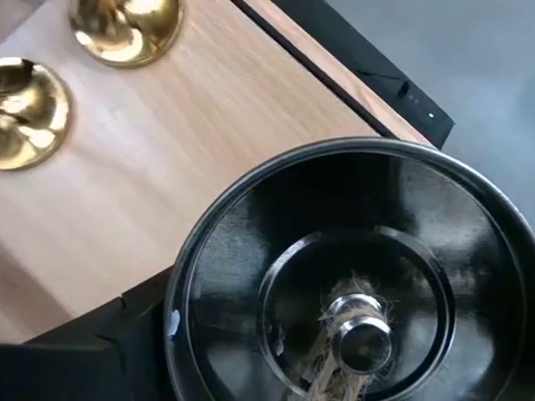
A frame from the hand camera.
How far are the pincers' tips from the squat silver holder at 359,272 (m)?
0.036 m
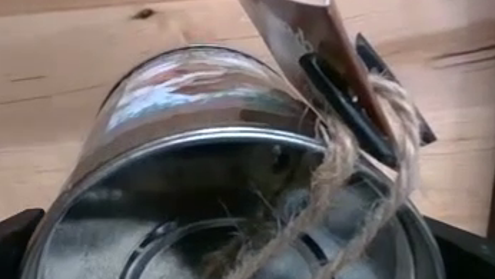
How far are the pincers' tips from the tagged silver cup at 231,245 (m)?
0.026 m
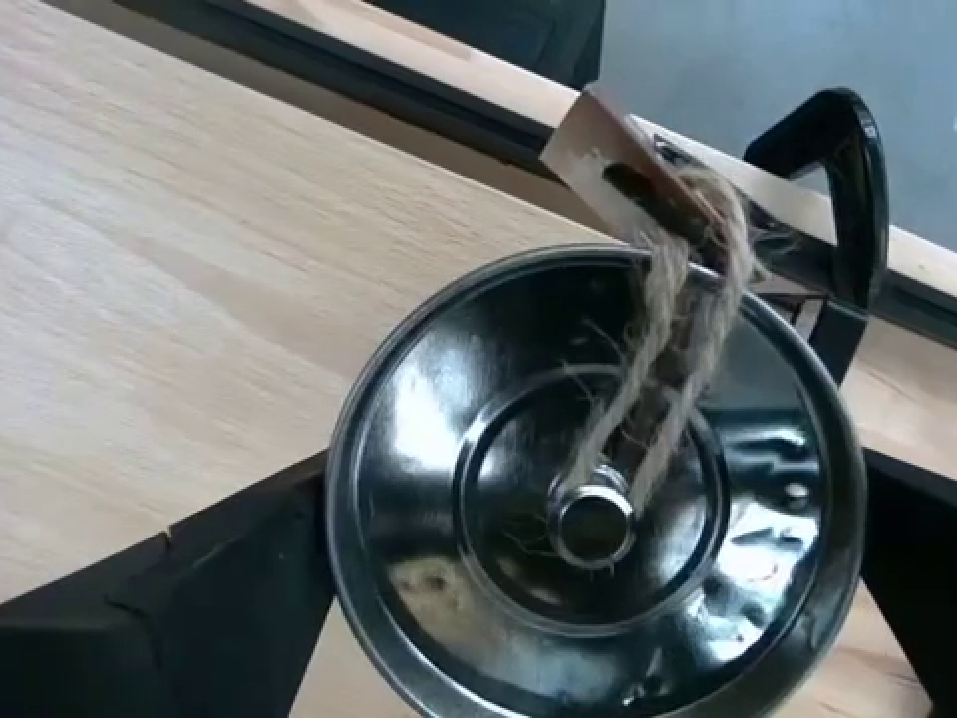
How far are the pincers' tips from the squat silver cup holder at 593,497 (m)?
0.023 m
